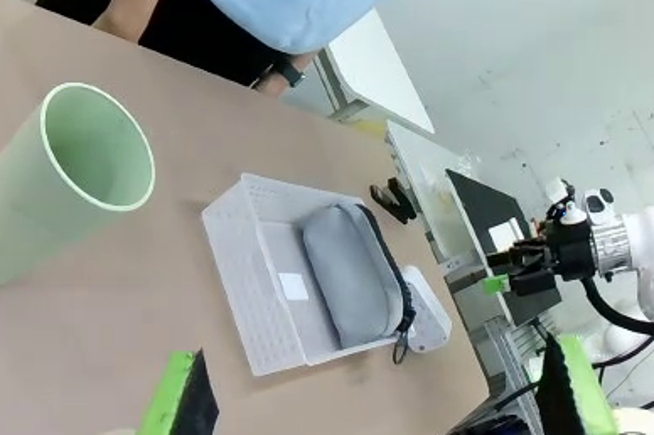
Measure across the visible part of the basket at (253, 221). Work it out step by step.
Actual size ≈ 22.8 cm
Edge pixels: (275, 180), (317, 363)
Size in the image = √((317 − 275)² + (363 − 180)²) = 188 px
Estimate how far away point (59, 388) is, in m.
0.41
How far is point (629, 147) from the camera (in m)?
3.07
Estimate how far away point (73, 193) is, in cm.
31.6
